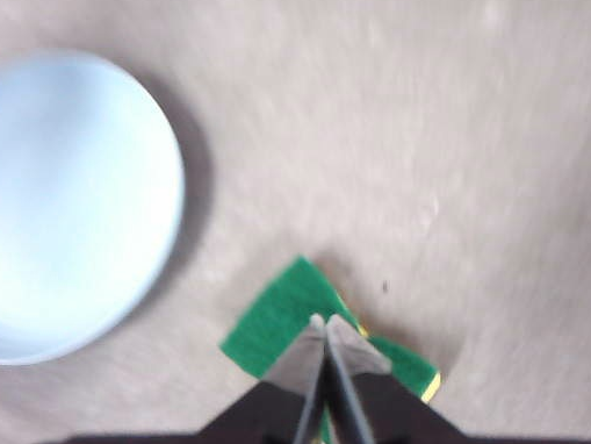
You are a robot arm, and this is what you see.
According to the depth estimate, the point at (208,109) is 36.9 cm from the camera.
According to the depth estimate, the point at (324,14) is 37.1 cm from the camera.
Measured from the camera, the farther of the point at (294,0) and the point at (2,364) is the point at (294,0).
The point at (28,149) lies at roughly 38.6 cm from the camera.
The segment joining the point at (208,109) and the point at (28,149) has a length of 13.2 cm.
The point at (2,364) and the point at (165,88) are 20.5 cm apart.
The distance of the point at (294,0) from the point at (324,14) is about 2.6 cm.
